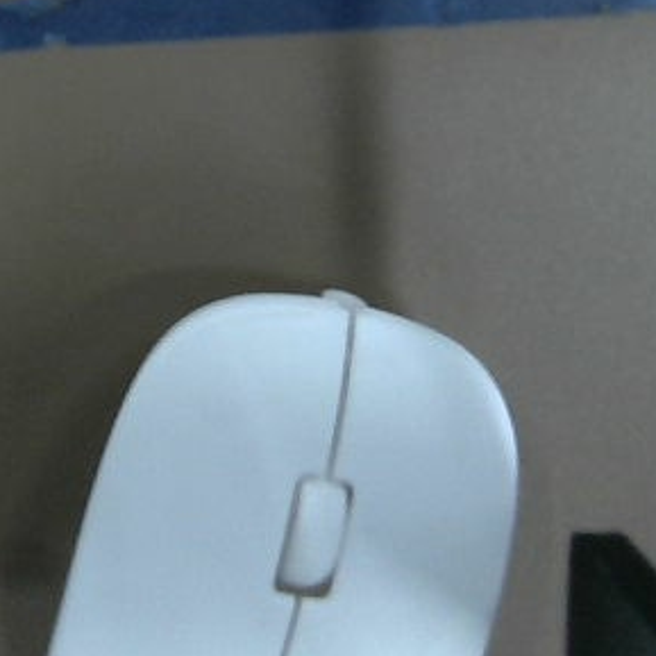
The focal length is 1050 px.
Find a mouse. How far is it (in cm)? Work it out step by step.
Position in the image: (293, 543)
Edges: (93, 486), (499, 593)
Size in the image = √((499 − 93)² + (593 − 486)²) = 420 px
Actual size ≈ 5.6 cm
Depth = focal length × actual size ÷ size in the image = 1050 × 5.6 ÷ 420 = 14.0 cm
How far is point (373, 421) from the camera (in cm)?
13.3
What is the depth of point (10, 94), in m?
0.134
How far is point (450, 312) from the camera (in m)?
0.148
